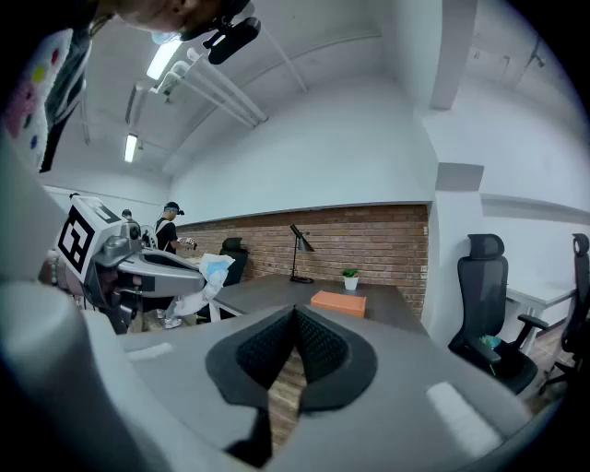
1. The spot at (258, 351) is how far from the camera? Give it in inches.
2.4 inches
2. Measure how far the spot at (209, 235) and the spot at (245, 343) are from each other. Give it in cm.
269.9 centimeters
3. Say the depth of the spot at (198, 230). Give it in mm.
2544 millimeters
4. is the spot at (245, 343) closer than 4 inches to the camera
yes
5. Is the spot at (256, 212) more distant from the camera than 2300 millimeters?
no
